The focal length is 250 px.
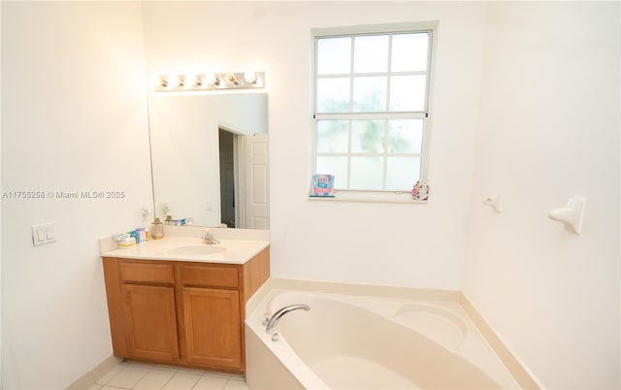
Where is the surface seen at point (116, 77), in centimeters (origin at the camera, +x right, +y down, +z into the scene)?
(-138, -84, 178)

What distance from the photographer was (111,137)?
1.75m

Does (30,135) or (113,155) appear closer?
(30,135)

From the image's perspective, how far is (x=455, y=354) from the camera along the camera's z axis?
1.40 m

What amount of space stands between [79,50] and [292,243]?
1851mm

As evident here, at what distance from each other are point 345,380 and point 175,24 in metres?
2.91

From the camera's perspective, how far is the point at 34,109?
1.31m

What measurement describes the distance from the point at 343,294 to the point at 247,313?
2.52 ft

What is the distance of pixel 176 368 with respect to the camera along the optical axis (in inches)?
70.2

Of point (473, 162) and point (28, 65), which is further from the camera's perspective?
point (473, 162)

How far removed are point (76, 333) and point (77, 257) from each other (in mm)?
465

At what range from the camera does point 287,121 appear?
75.8 inches

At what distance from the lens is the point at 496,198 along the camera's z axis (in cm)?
145

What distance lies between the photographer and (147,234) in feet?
6.70

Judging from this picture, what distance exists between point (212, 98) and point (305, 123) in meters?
0.80

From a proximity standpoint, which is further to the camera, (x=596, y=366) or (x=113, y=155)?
(x=113, y=155)

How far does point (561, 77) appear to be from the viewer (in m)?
1.01

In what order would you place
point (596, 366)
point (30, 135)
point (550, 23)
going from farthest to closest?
1. point (30, 135)
2. point (550, 23)
3. point (596, 366)

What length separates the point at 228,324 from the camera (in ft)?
5.29

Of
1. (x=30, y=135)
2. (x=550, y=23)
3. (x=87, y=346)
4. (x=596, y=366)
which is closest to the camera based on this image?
(x=596, y=366)

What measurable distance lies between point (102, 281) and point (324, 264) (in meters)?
1.56

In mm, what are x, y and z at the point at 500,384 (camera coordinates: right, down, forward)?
(897, 897, 1186)

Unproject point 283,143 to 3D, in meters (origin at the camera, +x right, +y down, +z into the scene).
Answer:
(-0.21, -0.40, 1.95)
